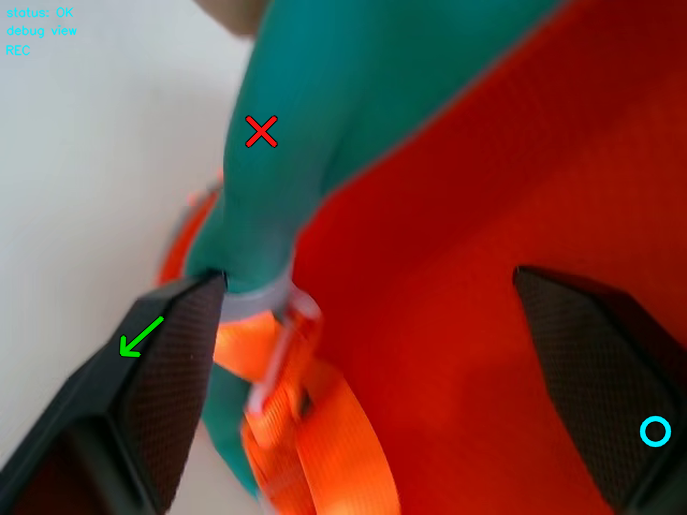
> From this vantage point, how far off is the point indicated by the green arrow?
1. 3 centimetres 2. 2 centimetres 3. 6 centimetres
3
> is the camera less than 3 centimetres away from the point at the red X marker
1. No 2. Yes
1
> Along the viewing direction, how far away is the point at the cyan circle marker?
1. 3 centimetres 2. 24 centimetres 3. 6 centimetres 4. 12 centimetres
3
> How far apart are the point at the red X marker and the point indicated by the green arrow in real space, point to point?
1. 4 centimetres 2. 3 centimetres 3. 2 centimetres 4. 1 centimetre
1
